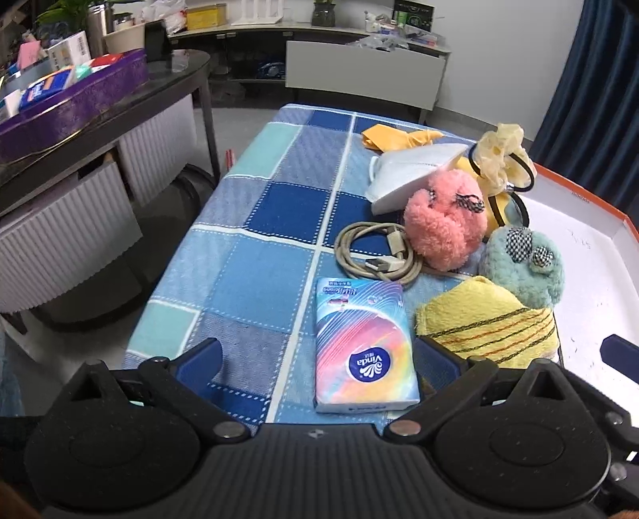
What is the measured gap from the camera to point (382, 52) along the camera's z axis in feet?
2.865

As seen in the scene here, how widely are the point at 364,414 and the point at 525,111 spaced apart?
1886 millimetres

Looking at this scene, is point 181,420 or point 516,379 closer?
point 181,420

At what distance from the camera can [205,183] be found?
873mm

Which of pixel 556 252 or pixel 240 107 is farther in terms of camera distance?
pixel 240 107

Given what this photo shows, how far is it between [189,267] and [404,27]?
145.0cm

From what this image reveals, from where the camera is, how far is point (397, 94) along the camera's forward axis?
3.272 ft

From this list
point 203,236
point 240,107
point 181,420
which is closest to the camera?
point 181,420

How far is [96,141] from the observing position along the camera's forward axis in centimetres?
26.4

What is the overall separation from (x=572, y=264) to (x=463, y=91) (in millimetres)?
1530

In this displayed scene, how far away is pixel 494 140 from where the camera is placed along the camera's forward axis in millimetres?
193

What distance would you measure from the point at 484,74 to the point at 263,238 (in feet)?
5.516

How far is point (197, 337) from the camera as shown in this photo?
0.552ft

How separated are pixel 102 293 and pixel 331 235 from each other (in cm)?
62.4

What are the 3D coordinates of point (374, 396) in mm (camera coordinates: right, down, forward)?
(27, 60, 133)

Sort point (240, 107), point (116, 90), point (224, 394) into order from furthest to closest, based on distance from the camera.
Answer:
1. point (240, 107)
2. point (116, 90)
3. point (224, 394)

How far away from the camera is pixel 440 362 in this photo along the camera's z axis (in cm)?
10.7

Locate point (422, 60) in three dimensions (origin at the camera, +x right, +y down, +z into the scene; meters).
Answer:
(0.396, -0.797, 0.864)

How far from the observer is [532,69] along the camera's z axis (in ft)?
3.298

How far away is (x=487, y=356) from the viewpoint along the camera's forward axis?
0.433 feet

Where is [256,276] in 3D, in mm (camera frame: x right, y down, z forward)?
(-41, 3, 201)

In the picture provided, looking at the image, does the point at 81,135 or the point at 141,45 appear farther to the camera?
the point at 141,45

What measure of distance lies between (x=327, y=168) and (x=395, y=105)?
1359mm
